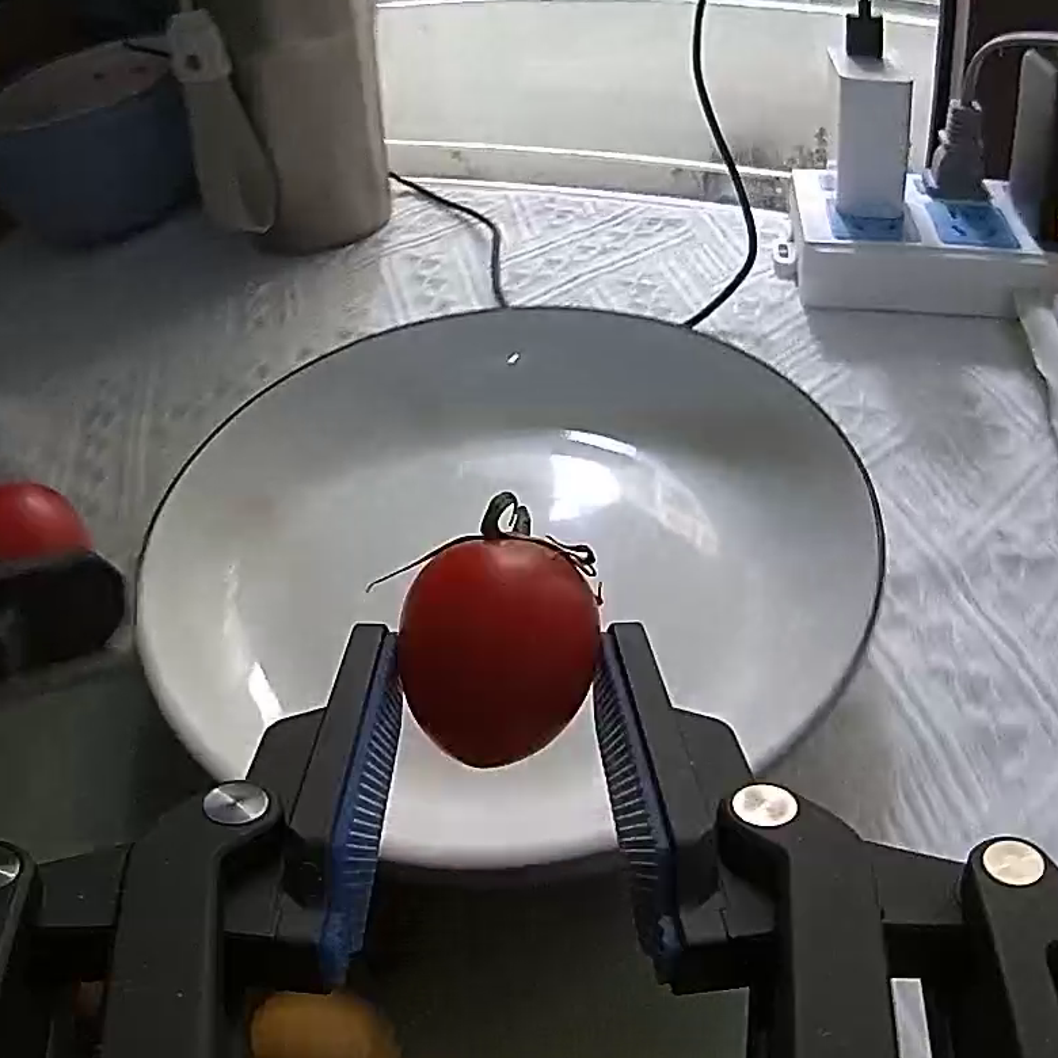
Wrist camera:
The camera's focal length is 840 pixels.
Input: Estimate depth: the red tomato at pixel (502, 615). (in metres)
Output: approx. 0.106 m
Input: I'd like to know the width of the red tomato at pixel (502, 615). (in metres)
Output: approx. 0.026 m
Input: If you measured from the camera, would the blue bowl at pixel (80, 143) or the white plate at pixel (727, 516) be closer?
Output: the white plate
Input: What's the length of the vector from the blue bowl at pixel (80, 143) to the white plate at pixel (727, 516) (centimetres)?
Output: approx. 33.6 cm
